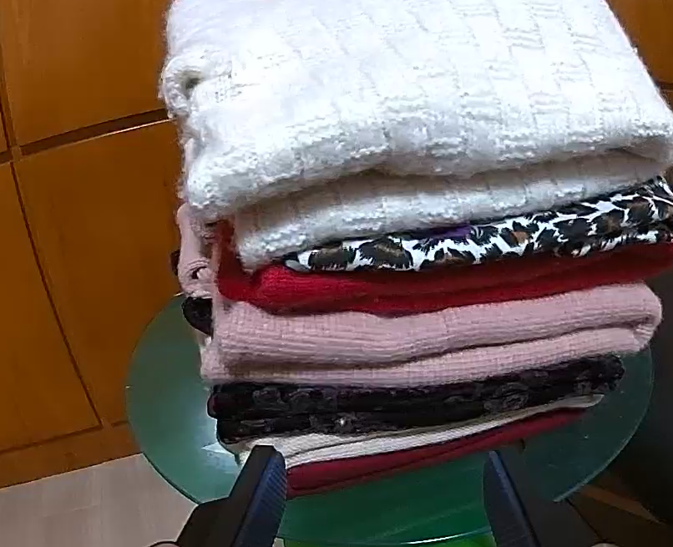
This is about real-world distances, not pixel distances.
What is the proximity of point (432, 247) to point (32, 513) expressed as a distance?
108.8 cm

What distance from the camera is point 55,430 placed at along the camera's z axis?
93.8 cm

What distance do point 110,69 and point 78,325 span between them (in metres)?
0.460

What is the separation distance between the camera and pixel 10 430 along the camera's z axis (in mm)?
899

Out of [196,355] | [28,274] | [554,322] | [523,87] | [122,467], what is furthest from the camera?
[122,467]

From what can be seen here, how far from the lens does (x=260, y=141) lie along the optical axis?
17.2 cm

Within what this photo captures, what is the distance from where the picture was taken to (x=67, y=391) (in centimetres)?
91.2

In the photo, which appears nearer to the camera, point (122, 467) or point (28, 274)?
point (28, 274)

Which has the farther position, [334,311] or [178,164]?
[178,164]

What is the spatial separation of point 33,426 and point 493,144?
3.539ft

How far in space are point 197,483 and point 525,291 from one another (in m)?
0.229

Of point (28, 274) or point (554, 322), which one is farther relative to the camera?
point (28, 274)

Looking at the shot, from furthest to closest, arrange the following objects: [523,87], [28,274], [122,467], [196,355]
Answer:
[122,467], [28,274], [196,355], [523,87]

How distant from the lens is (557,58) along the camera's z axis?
0.195 metres

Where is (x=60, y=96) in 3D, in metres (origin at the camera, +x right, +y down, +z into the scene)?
(-0.447, -0.291, 0.706)

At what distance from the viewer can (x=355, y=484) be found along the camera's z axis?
10.76 inches

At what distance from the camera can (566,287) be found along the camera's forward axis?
236 millimetres

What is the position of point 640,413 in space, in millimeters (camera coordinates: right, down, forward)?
(208, 94, 298)

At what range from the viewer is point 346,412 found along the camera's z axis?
239 mm

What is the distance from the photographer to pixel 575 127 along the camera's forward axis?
0.185m

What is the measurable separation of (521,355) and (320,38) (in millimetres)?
178

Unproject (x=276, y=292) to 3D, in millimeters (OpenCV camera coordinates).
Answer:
(-24, 8, 207)

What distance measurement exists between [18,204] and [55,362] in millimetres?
318
